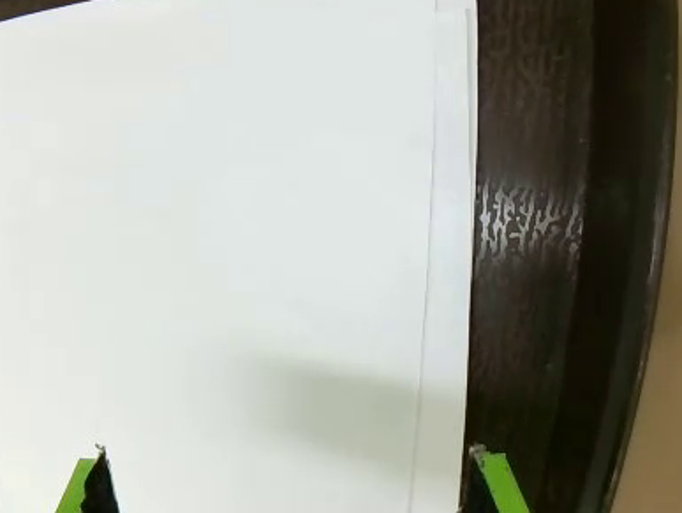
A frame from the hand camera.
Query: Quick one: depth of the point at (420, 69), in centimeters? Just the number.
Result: 15.5
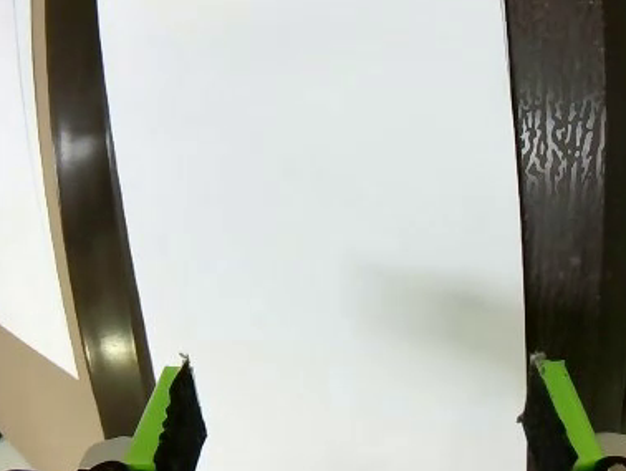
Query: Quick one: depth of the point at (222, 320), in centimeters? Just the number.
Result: 26.7
